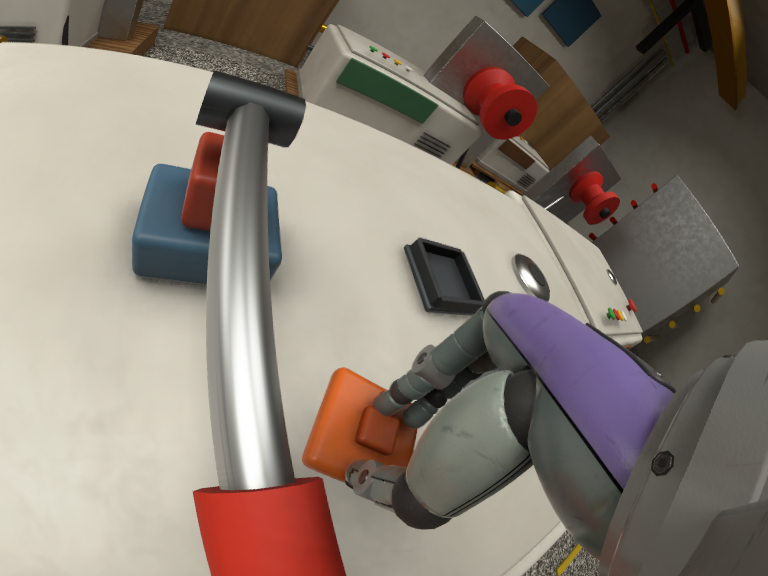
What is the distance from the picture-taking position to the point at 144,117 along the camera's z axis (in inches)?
11.48

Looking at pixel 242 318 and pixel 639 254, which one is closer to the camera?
pixel 242 318

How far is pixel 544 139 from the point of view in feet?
12.08

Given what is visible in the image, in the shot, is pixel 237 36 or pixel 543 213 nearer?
pixel 543 213

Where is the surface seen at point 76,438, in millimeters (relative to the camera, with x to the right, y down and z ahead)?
(-194, 95, 131)

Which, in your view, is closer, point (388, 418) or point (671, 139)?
point (388, 418)

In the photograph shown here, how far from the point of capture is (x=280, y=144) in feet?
0.63

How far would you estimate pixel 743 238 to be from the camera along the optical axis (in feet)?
9.43

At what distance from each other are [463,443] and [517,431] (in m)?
0.01

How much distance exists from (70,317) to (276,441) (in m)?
0.21

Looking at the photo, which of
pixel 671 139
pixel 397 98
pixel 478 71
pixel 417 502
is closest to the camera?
pixel 417 502

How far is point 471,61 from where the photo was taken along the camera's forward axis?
1.92 metres

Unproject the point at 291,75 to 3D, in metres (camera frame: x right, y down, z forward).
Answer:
(-0.677, -1.554, 2.039)

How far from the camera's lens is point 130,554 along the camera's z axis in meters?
0.11

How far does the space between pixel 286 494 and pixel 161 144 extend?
1.232 ft

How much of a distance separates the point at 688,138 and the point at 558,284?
5997 mm

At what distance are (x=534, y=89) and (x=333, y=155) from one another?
8.459 feet

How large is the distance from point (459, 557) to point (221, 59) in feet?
9.48

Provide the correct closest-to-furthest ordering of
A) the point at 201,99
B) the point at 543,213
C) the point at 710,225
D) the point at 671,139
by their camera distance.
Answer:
1. the point at 201,99
2. the point at 543,213
3. the point at 710,225
4. the point at 671,139

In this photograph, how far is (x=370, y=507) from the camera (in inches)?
8.93

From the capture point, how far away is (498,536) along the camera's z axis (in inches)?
10.66

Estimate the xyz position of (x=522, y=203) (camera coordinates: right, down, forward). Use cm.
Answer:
(61.0, -37.2, 135.5)

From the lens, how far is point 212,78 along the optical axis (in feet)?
0.47
